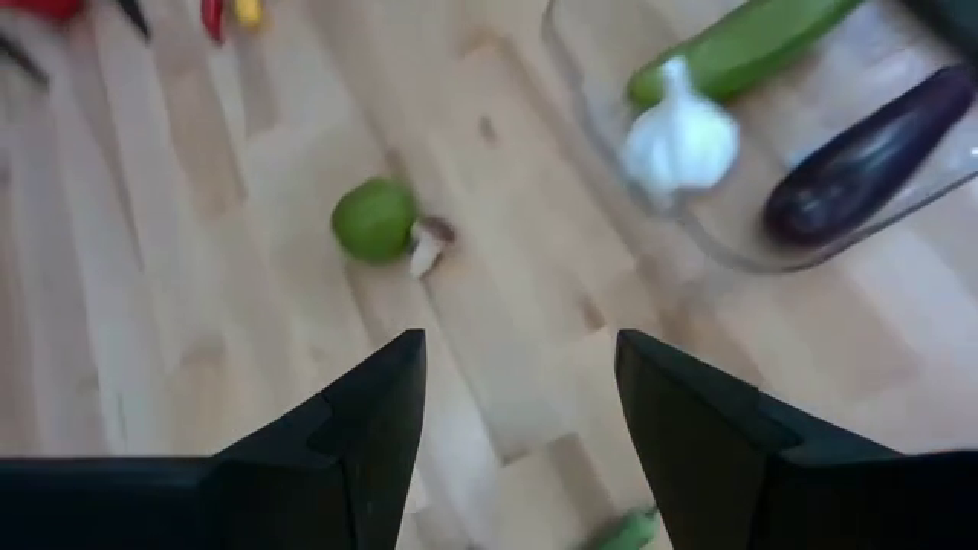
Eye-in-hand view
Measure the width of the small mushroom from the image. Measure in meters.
0.031
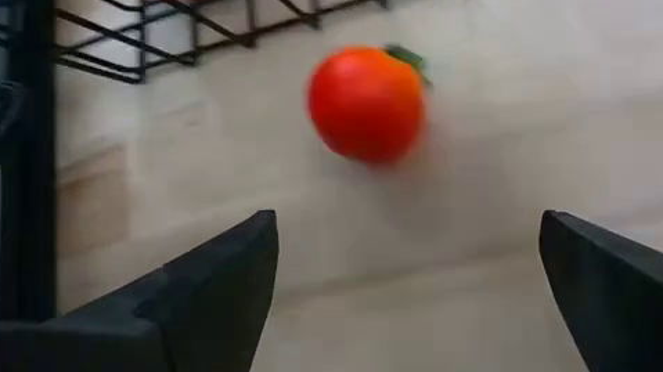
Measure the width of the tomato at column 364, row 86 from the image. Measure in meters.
0.032
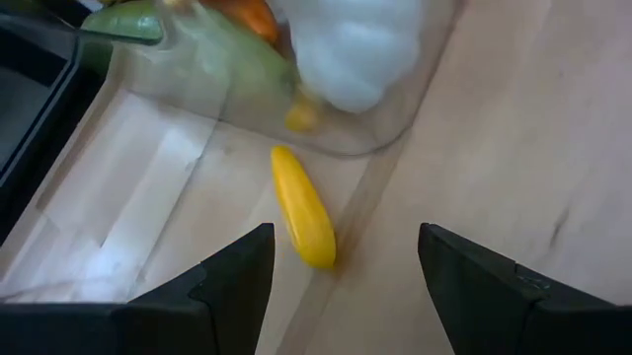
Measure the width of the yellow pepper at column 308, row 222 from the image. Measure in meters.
0.018
